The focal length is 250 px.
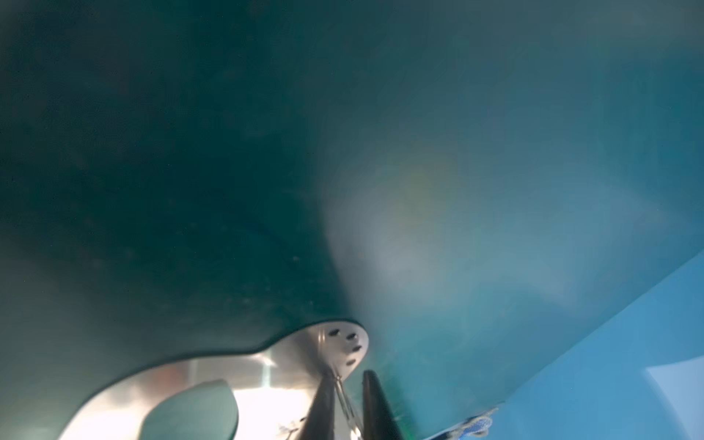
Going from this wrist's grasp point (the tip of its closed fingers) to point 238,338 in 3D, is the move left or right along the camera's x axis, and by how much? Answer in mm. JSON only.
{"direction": "left", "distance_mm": 26}

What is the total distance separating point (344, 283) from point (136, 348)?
0.153 ft

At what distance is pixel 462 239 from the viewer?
76 mm

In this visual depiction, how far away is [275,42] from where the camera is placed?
0.031m

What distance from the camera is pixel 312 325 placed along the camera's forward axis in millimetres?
71

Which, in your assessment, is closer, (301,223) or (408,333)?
(301,223)

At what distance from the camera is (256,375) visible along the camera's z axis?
76mm

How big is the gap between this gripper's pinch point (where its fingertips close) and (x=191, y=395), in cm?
5.1

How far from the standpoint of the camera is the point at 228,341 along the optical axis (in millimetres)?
61

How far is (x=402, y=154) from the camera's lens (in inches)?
1.91

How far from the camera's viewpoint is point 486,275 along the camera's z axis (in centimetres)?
10.1

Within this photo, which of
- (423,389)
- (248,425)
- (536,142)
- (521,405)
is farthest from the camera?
(521,405)

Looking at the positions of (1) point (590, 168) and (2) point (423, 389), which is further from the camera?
(2) point (423, 389)

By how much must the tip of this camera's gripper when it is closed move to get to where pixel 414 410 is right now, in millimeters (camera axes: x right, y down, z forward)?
(60, 85, 120)

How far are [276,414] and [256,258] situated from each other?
78 millimetres

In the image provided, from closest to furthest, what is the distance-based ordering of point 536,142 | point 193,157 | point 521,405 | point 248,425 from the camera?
point 193,157, point 536,142, point 248,425, point 521,405

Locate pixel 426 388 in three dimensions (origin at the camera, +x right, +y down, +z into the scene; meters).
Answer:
(0.059, 0.101, 0.182)

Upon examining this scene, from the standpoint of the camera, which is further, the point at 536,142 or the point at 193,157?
the point at 536,142

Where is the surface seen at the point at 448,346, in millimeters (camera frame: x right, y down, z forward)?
(58, 56, 140)

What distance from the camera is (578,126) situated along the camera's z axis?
65 millimetres

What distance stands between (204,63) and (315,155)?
0.018 metres

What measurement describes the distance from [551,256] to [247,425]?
149 mm

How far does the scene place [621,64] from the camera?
0.187 feet

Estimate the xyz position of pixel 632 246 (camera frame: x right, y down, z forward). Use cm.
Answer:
(19.1, 0.2, 16.5)

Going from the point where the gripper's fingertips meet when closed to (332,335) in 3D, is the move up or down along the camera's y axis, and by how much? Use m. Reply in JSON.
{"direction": "up", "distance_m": 0.023}

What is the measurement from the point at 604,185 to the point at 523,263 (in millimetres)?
38

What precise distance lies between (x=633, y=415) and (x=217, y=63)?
0.674m
